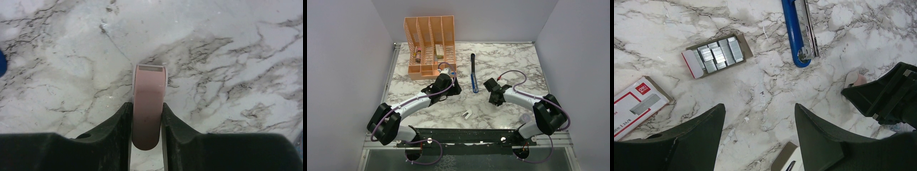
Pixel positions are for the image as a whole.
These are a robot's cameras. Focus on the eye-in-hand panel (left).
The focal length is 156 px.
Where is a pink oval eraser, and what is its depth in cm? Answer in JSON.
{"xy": [149, 85], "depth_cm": 11.8}
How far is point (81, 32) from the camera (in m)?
0.127
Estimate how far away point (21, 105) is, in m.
0.149
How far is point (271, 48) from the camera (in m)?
0.140
